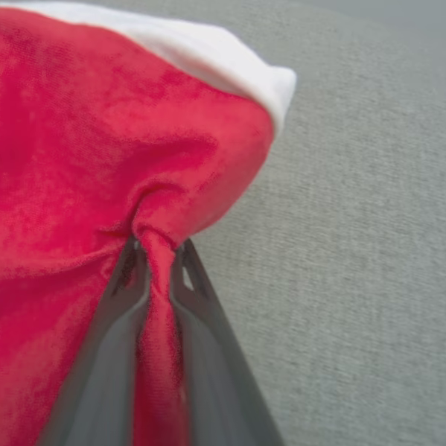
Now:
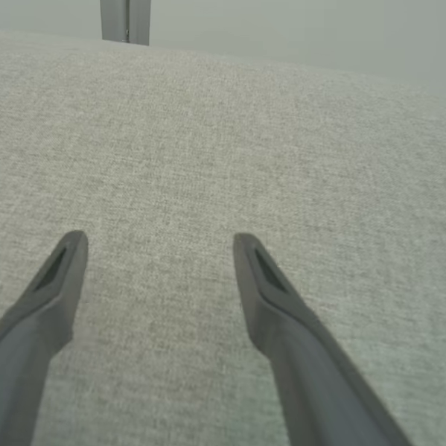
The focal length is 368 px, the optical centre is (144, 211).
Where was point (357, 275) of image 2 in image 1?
[261, 315]
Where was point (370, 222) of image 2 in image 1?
[292, 254]
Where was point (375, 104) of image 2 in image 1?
[351, 90]
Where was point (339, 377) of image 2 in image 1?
on the gripper
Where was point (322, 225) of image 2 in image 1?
[243, 257]
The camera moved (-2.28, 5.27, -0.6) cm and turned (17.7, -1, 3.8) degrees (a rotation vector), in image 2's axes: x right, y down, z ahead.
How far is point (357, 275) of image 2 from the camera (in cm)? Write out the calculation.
Match in image 1: (261, 315)
Lens distortion: small
Corrected for the turn = (261, 315) rotated by (-17.7, 1, -3.8) degrees = (298, 445)
Shift in y = 445 - 275 = 170 px
Pixels from centre = 445 - 211 = 234 px
Depth = (focal length * move down - pixels from centre * move ahead) / shift = (368 * 5.27 - 234 * (-0.6)) / 170 = (1939.36 - (-140.4)) / 170 = 2079.76 / 170 = 12.2 cm
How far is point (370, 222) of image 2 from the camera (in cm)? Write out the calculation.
Match in image 1: (292, 254)
Lens distortion: small
Corrected for the turn = (292, 254) rotated by (-17.7, 1, -3.8) degrees = (319, 367)
Shift in y = 367 - 222 = 145 px
Pixels from centre = 367 - 211 = 156 px
Depth = (focal length * move down - pixels from centre * move ahead) / shift = (368 * 5.27 - 156 * (-0.6)) / 145 = (1939.36 - (-93.6)) / 145 = 2032.96 / 145 = 14.0 cm
